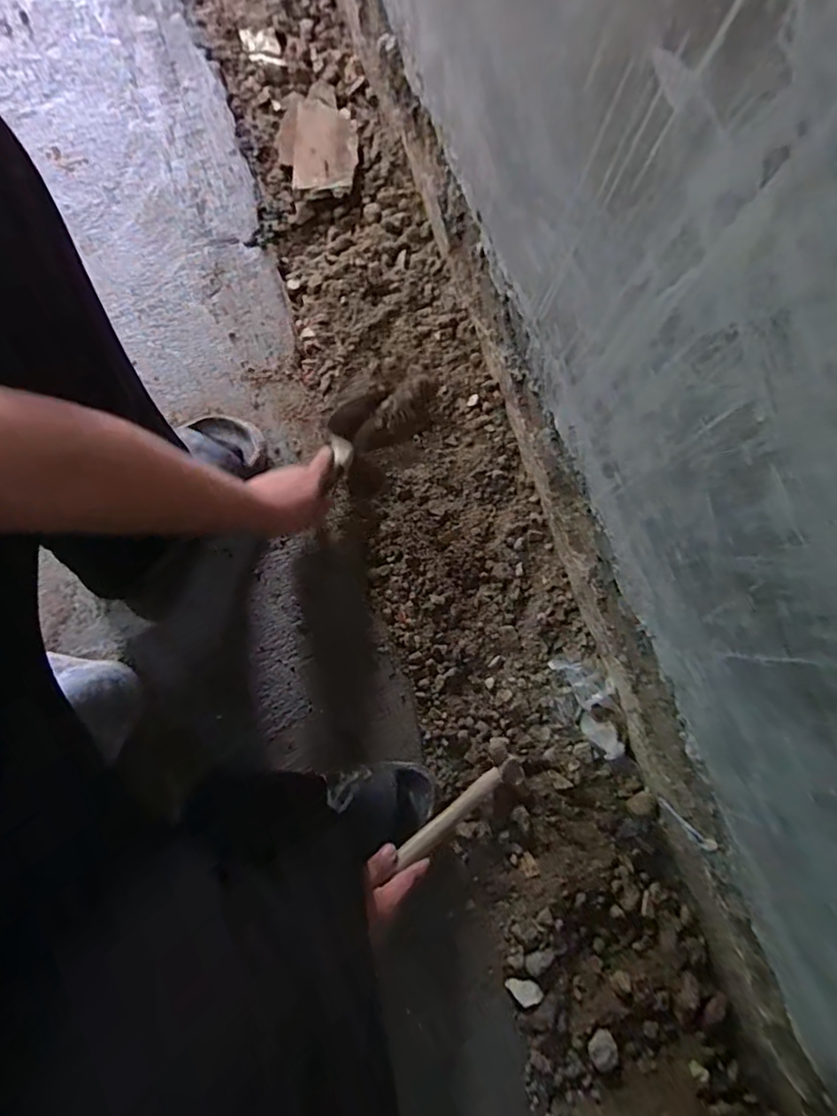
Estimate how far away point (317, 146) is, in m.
0.890
